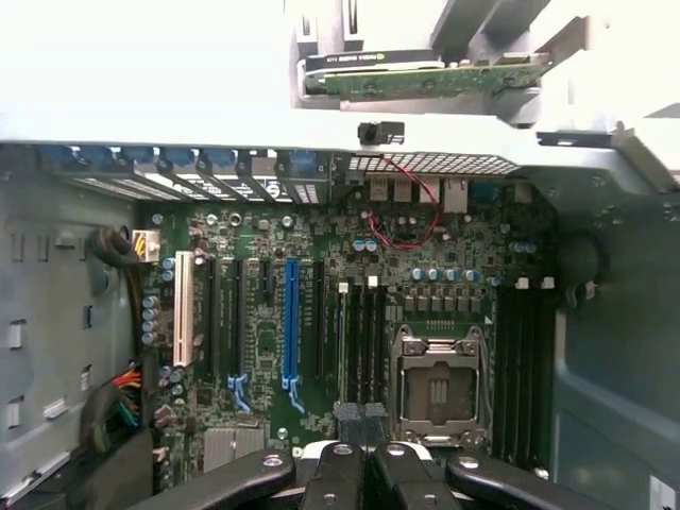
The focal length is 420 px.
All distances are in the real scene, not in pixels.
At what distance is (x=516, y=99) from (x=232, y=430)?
0.34 m

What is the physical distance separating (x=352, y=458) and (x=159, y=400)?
0.920 feet

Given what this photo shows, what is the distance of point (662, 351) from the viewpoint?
0.23 m

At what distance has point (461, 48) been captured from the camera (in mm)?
338

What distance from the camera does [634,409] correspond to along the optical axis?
24.5 centimetres

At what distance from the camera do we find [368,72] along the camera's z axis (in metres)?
0.27

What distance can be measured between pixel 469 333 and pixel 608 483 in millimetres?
128

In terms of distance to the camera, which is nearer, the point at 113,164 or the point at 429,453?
the point at 113,164

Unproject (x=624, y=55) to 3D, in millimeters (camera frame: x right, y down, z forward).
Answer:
(155, -111, 225)

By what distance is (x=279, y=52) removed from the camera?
34.2cm

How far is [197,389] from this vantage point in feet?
1.07

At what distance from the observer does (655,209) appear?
8.85 inches

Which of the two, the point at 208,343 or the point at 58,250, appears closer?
the point at 58,250

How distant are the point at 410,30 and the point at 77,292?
12.25 inches

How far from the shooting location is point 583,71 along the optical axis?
240 mm

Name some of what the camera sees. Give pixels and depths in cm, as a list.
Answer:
- ram (343,342): 32.6 cm
- motherboard (351,267): 32.2 cm

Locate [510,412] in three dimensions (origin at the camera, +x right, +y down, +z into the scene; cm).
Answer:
(13.6, 12.1, 32.9)

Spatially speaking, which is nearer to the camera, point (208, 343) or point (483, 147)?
point (483, 147)
